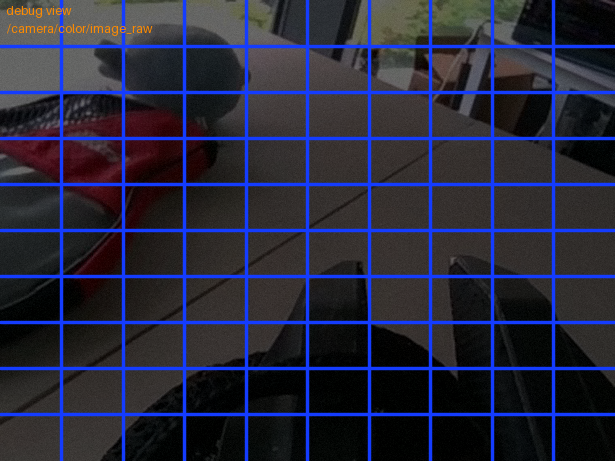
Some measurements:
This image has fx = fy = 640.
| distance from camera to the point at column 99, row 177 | 34.3 centimetres |
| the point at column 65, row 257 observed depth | 28.6 centimetres |
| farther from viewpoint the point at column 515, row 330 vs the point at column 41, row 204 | the point at column 41, row 204 |
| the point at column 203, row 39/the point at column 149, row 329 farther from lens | the point at column 203, row 39 |
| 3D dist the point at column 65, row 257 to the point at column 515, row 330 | 25.1 centimetres |
